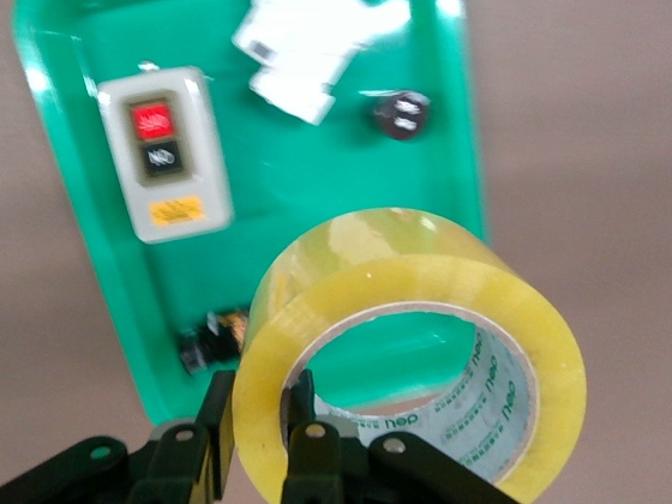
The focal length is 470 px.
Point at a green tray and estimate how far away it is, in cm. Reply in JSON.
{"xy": [163, 3], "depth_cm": 29.6}
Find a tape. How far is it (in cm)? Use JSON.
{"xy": [508, 419], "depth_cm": 15.7}
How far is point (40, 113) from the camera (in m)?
0.28
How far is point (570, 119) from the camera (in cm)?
33.2
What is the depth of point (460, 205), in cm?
31.4
